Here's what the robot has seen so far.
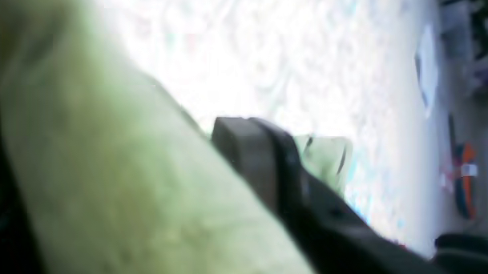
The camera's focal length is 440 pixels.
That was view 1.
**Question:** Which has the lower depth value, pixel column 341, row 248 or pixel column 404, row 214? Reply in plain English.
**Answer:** Pixel column 341, row 248 is nearer the lens.

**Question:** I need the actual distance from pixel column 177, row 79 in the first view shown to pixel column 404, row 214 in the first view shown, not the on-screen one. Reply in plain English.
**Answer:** It's about 60.9 cm.

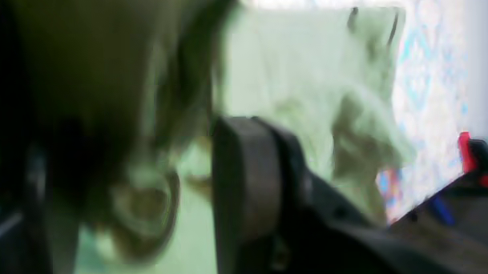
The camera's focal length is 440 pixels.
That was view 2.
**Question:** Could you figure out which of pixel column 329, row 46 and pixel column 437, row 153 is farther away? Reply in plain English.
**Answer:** Pixel column 437, row 153, by depth.

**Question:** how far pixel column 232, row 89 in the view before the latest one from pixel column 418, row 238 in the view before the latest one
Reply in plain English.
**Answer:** Around 65.2 cm, point to point.

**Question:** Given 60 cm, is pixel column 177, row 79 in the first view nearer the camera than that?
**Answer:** Yep

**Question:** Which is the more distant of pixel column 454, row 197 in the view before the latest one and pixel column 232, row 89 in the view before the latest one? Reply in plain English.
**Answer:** Pixel column 454, row 197 in the view before the latest one is the more distant one.

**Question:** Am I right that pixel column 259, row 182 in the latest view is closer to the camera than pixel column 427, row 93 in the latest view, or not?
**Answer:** Yep

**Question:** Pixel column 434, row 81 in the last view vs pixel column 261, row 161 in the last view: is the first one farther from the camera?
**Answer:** Yep

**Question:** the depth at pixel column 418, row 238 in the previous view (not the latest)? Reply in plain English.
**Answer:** 86.0 cm, roughly.

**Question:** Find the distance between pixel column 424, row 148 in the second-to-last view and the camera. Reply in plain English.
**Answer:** Pixel column 424, row 148 in the second-to-last view sits about 97.9 cm away.

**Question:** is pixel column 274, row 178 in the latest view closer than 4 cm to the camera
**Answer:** Nope

